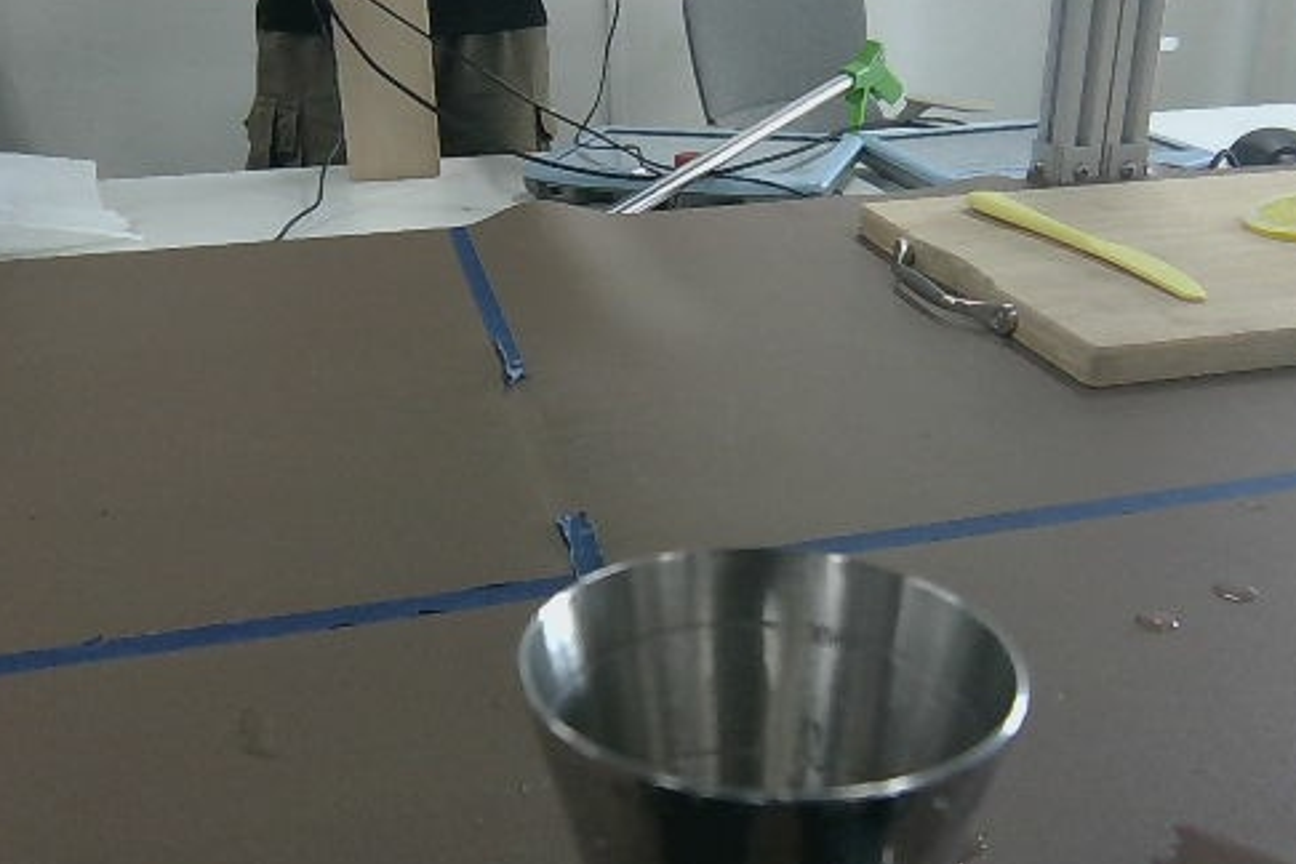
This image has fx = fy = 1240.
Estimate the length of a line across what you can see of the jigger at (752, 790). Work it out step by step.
True size ~ 5.5 cm
Opposite edges: (558, 790), (982, 790)
Apparent size = 982 - 558 = 424 px
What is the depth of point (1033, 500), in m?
0.400
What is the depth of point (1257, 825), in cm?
26.3
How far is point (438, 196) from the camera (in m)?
1.229
